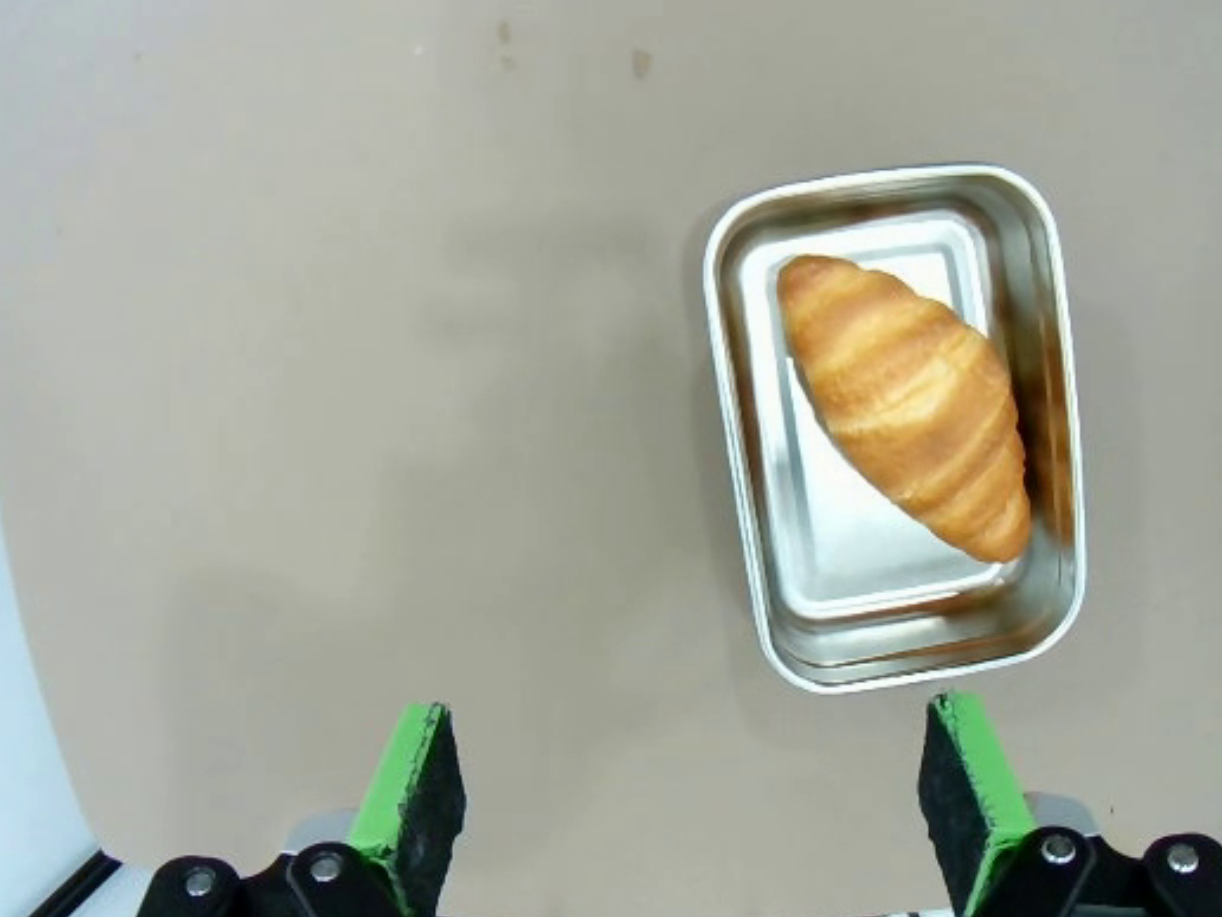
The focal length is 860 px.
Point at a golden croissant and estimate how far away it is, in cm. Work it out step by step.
Pixel: (908, 387)
Edges: (857, 467), (967, 327)
Apparent size = √((967 - 857)² + (467 - 327)²) = 178 px
True size ≈ 6.6 cm
Depth = focal length · true size / apparent size = 860 · 6.6 / 178 = 31.9 cm
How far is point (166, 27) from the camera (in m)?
0.321
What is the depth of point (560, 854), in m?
0.400
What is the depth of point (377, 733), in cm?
39.1
